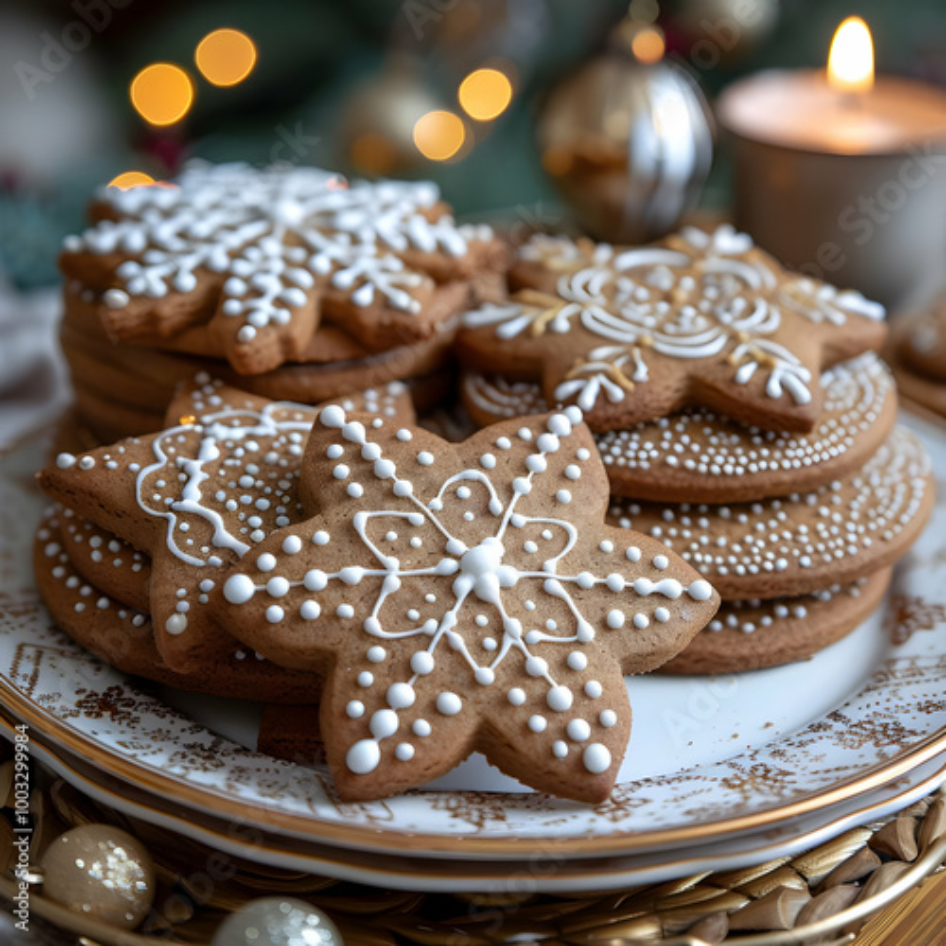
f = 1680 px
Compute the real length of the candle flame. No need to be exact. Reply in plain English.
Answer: About 22 millimeters, I think.
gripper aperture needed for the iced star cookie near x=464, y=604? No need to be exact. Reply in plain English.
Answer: Somewhere near 88 millimeters.
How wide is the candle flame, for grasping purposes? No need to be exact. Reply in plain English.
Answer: About 13 millimeters across.
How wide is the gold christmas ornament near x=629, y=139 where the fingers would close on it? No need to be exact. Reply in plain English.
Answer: Something like 66 millimeters.
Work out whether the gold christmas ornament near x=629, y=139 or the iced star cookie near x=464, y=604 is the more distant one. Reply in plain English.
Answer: The farther one is the gold christmas ornament.
